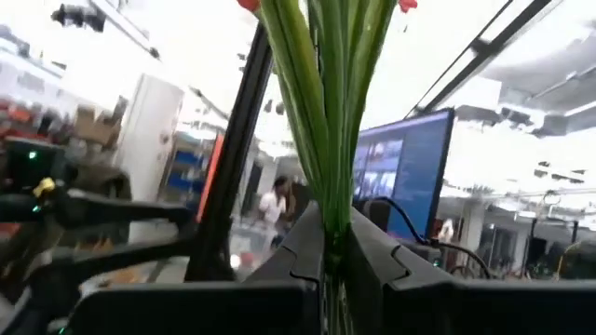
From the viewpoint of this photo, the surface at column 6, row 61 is 3.360 meters away.
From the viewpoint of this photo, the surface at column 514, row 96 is 3.654 meters away.
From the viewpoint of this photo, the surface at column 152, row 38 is 3.624 meters away.
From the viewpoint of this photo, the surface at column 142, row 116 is 3.406 meters away.
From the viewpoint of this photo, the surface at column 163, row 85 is 3.552 meters away.
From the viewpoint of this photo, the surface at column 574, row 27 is 2.605 meters away.
